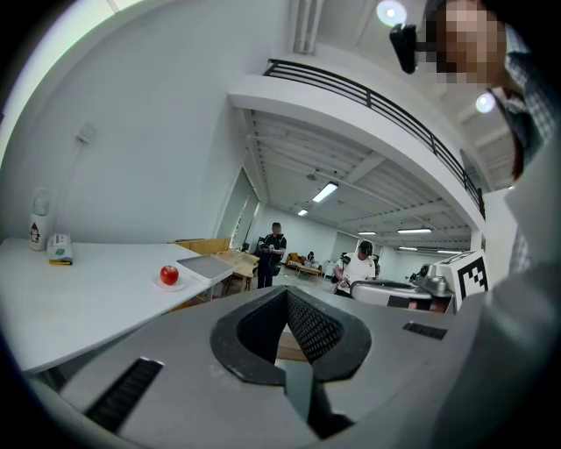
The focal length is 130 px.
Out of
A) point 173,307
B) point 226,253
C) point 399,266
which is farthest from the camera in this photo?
point 399,266

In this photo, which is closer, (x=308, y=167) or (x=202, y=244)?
(x=202, y=244)

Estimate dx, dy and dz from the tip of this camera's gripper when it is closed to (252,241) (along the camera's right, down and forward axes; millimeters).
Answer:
(-1222, 658, 4916)

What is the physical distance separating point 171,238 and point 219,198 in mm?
974

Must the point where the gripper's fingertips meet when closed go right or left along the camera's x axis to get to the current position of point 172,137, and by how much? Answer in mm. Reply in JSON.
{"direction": "left", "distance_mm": 847}

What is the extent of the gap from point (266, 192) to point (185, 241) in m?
3.893

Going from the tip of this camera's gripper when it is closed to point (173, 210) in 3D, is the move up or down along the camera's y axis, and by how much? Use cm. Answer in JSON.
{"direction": "up", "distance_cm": 16.9}

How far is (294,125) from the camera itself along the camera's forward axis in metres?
1.638

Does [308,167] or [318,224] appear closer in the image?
[308,167]

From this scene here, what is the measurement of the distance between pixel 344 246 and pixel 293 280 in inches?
97.93

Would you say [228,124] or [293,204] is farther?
[293,204]

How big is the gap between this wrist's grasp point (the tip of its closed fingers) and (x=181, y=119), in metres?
1.325

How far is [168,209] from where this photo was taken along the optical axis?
3.127 ft

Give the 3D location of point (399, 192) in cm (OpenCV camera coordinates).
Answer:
(240.7, -64.1, 219.2)

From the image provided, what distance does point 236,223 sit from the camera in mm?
3649

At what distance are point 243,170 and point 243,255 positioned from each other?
75.67 inches

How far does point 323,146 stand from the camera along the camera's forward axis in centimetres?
186.5

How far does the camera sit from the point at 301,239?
16.551 ft

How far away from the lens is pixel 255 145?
2.229m

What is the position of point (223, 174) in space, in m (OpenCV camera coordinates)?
(-0.867, -0.698, 1.747)

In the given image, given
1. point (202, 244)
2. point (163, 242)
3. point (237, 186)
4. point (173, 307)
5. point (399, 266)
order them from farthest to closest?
1. point (399, 266)
2. point (237, 186)
3. point (202, 244)
4. point (163, 242)
5. point (173, 307)

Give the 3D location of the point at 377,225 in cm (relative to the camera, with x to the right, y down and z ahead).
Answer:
(352.3, 9.4, 435.2)

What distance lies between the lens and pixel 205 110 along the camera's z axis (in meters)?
0.899

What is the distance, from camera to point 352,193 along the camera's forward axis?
305.7 centimetres

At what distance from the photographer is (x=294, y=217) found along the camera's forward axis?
507.9cm

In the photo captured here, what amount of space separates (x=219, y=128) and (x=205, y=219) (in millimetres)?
1171

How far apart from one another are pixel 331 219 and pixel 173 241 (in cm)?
547.0
